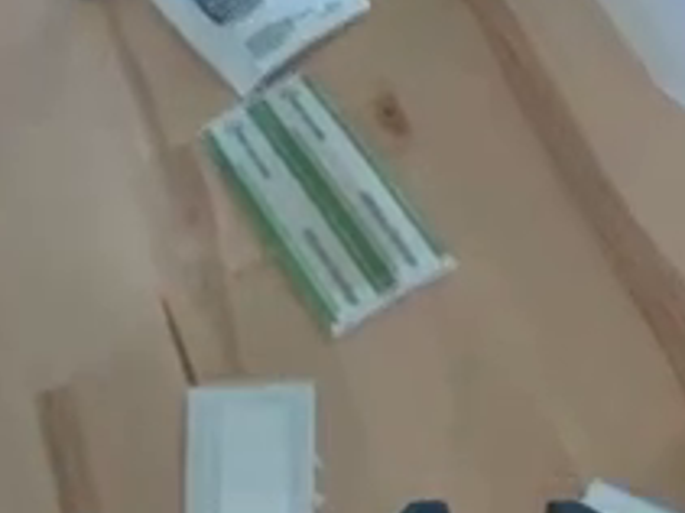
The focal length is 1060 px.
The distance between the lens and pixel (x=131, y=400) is 298 millimetres.
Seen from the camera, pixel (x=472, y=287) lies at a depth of 292 millimetres.
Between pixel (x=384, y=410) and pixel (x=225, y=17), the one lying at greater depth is pixel (x=225, y=17).
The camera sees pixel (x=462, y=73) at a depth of 330 millimetres.
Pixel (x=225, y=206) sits 324 millimetres from the camera.
